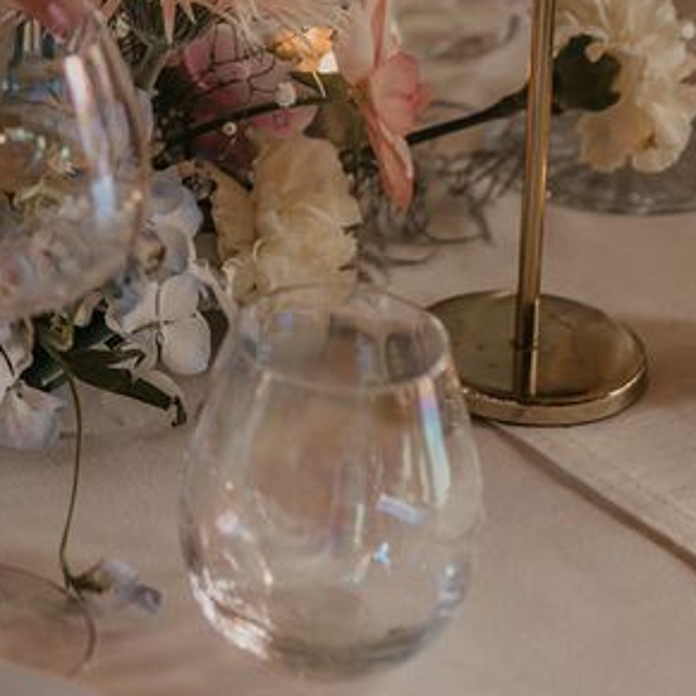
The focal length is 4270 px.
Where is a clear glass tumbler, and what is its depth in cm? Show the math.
Position in the image: (333, 481)
Edges: (319, 673), (343, 290)
Apparent span = sqrt((343 - 319)**2 + (673 - 290)**2) = 384 px
Actual span ~ 11.7 cm
Depth = focal length * actual span / apparent span = 4270 * 11.7 / 384 = 130.1 cm
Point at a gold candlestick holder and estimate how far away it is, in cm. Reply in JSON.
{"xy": [527, 321], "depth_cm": 149.4}
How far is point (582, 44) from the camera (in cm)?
154.4
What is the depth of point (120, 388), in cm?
143.4
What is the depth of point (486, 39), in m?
1.75
